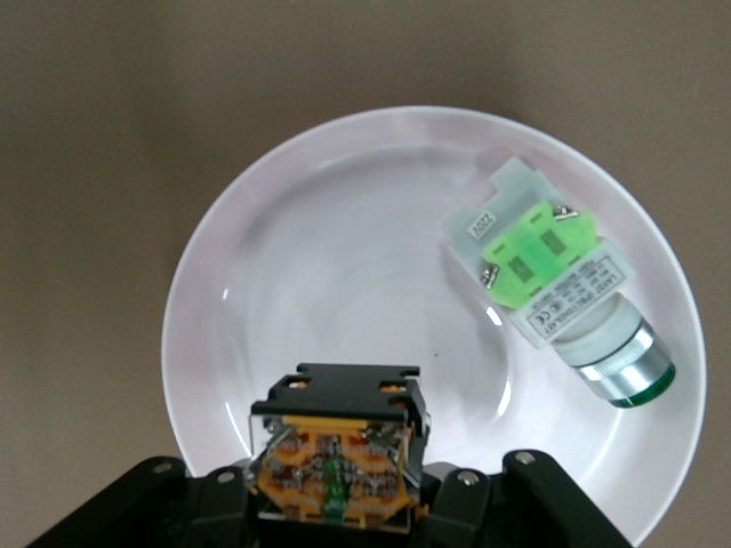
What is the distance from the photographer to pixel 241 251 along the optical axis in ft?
0.547

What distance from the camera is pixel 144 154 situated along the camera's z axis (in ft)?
0.570

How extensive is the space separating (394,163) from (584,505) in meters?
0.113

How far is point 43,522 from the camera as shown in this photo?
0.207 m

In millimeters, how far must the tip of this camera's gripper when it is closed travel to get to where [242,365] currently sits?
48

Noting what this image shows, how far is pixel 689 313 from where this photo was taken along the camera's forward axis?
0.134 meters

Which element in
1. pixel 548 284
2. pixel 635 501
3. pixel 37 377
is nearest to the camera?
pixel 548 284

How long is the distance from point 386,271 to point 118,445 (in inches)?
5.70

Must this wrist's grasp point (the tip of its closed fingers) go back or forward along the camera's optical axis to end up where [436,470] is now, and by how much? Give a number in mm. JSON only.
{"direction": "back", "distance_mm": 48}

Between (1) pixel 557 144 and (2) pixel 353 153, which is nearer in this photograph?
(1) pixel 557 144

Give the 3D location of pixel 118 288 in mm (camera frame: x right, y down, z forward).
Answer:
(-105, 5, 184)

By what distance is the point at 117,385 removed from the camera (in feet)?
0.626

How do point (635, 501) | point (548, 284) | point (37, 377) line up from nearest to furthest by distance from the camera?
point (548, 284), point (635, 501), point (37, 377)

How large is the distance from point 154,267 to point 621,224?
0.172 m

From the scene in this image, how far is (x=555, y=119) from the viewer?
0.150 m

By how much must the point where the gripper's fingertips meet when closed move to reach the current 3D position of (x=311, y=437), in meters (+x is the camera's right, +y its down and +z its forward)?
(-0.002, -0.022, -0.062)

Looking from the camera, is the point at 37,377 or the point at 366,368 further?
the point at 37,377

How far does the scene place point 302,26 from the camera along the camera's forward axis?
15.8 cm

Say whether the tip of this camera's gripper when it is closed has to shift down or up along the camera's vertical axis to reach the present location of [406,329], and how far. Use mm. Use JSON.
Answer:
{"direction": "up", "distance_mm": 40}

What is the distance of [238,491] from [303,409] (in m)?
0.024

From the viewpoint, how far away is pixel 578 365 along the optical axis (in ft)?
0.445

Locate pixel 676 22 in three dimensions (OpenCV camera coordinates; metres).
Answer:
(0.099, -0.081, 0.140)

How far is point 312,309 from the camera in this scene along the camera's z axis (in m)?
0.169

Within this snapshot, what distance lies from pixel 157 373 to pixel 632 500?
188 millimetres

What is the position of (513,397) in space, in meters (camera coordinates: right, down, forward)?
(0.054, 0.045, 0.163)

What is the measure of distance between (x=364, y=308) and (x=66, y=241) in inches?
5.12

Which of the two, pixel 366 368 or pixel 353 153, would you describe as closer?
pixel 366 368
